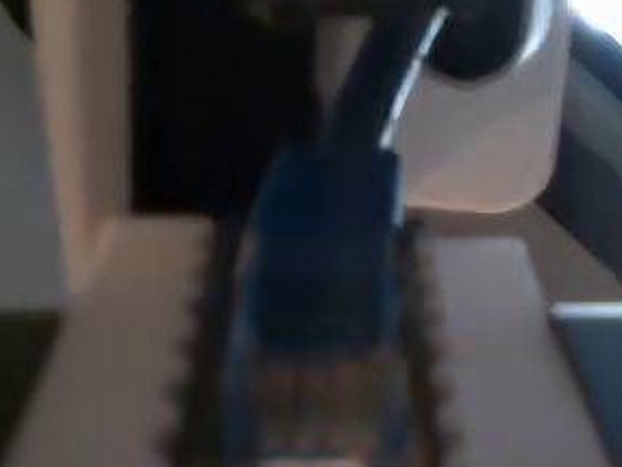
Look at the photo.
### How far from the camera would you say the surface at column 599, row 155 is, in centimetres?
Roughly 231.5 cm

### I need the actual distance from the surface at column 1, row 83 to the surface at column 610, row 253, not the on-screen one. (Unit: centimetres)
Roughly 114.9 cm

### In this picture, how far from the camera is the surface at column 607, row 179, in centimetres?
Roughly 233.3 cm

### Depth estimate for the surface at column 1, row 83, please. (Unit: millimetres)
Roughly 2065 mm

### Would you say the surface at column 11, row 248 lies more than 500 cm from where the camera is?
No

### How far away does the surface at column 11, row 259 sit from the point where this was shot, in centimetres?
Roughly 198.0 cm

